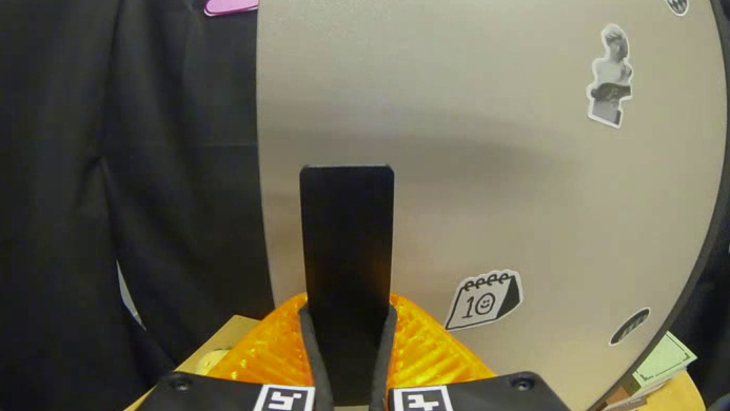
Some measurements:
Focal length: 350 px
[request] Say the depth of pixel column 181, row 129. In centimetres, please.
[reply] approx. 72.0 cm
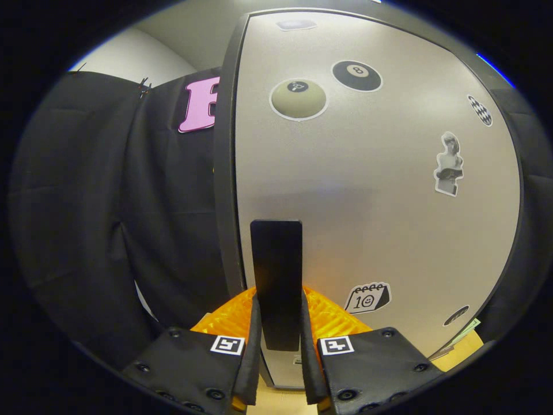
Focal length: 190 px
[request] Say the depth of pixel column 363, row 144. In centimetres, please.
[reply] approx. 13.7 cm
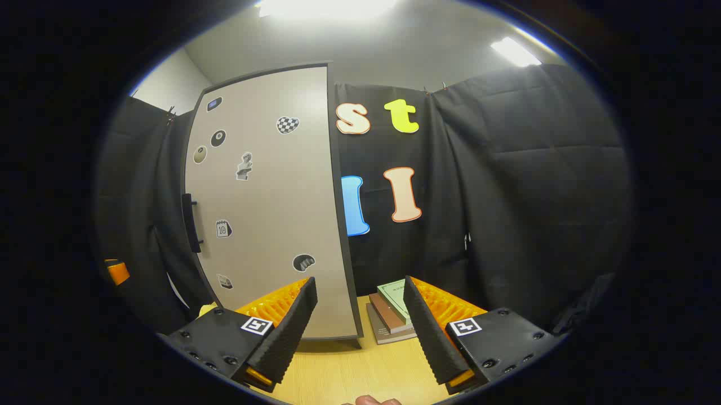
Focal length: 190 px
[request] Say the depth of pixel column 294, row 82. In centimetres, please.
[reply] approx. 29.1 cm
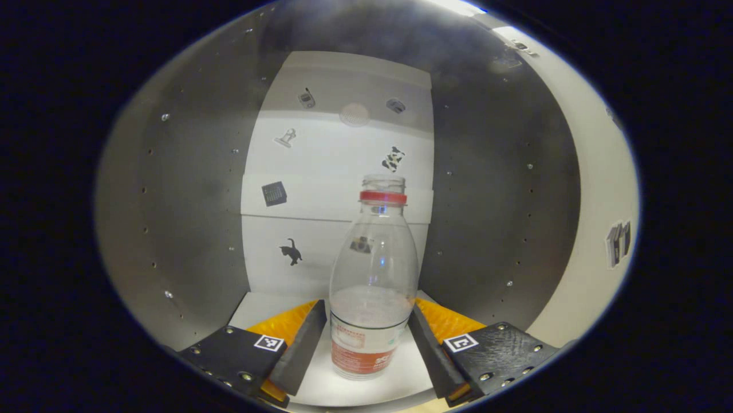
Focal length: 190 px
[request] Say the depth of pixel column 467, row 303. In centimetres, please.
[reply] approx. 22.3 cm
